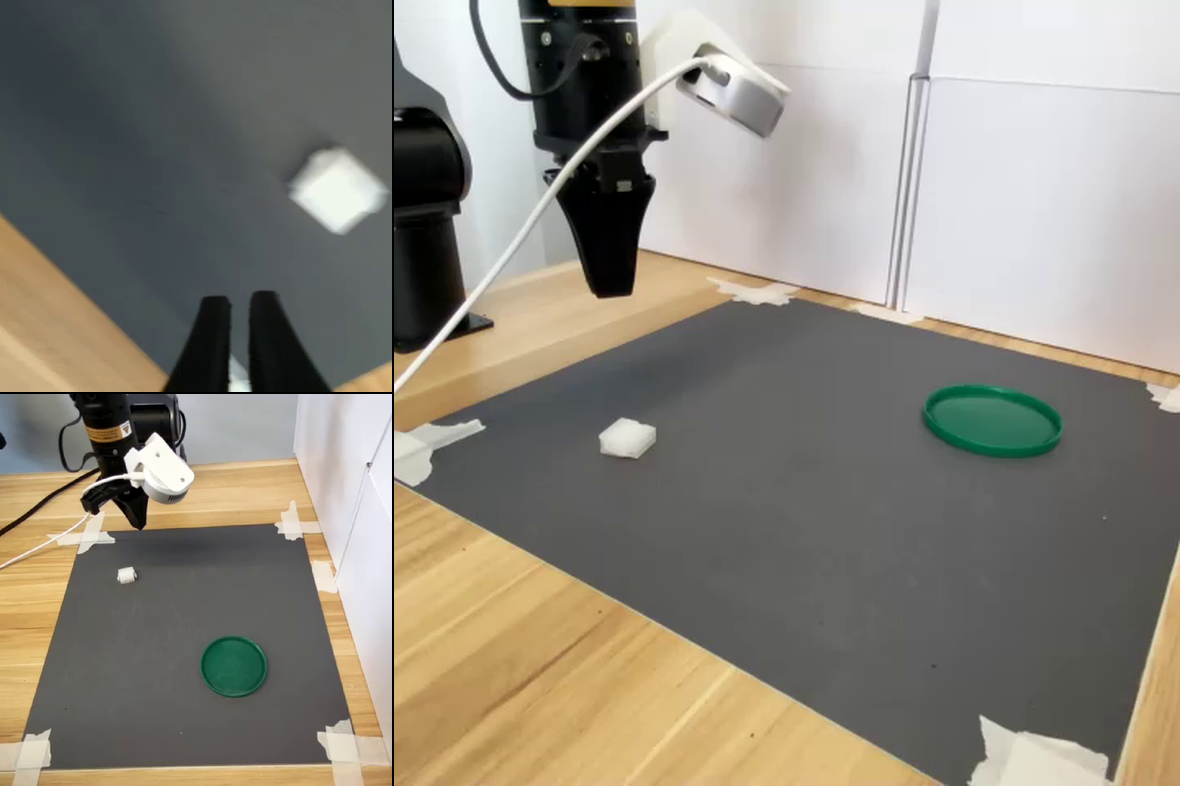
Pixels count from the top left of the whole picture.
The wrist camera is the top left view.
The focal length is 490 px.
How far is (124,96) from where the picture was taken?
0.170 meters

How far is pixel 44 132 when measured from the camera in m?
0.176

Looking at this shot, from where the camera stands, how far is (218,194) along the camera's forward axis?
0.613 feet

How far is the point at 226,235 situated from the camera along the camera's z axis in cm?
19.4

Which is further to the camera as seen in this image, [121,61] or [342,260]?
[342,260]

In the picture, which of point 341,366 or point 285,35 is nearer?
point 285,35

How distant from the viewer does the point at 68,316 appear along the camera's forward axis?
22.5cm

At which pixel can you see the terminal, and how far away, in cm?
(338, 190), 17.9 cm

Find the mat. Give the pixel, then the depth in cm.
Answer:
(158, 123), 17.4 cm

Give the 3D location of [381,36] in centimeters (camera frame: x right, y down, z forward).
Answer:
(6.0, -5.2, 16.1)

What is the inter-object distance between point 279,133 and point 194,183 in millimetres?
36

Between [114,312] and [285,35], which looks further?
[114,312]

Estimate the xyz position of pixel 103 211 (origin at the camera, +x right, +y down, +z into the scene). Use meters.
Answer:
(-0.035, 0.006, 0.190)

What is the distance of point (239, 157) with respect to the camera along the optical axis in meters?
0.181

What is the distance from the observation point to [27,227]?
19.5cm

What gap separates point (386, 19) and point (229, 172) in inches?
2.86

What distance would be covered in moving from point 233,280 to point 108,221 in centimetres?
5.6

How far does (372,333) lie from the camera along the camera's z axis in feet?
0.700
